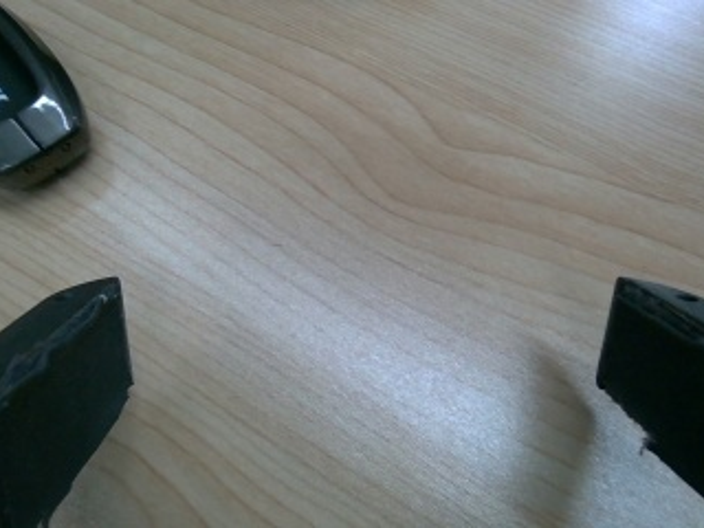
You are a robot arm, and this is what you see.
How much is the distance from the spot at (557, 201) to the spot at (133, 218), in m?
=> approx. 0.112m
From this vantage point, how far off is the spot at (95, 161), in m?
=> approx. 0.129m
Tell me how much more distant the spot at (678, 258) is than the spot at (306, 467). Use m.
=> approx. 0.027m
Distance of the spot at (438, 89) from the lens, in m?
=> approx. 0.148m
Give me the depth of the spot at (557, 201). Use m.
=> approx. 0.130m
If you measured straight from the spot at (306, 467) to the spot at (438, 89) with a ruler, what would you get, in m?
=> approx. 0.113m
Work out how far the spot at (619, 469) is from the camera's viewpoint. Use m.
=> approx. 0.100m
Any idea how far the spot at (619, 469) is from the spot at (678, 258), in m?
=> approx. 0.056m
